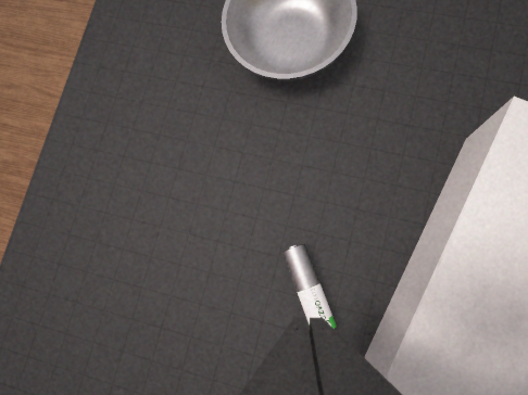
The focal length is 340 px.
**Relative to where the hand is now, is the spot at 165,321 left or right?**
left

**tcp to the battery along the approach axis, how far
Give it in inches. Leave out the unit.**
2.7

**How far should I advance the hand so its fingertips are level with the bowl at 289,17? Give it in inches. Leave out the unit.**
6.3

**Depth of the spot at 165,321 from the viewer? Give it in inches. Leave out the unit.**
8.2

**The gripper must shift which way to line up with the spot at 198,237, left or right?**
left

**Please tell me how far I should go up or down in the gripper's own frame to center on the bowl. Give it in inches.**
up: 5.2

